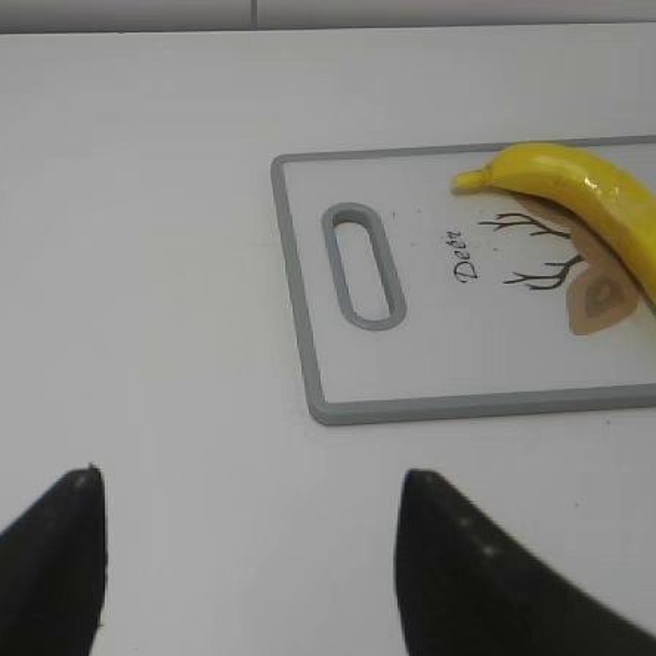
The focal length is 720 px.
**tcp to the banana at [610, 222] along the approach axis, how far
I need it in meters. Number only.**
0.348

**tcp to the cutting board at [470, 404] along the approach axis, how far
I need it in meters. Number only.**
0.253

**does the gripper need to shift left to line up with the banana at [610, 222]
(yes/no)**
No

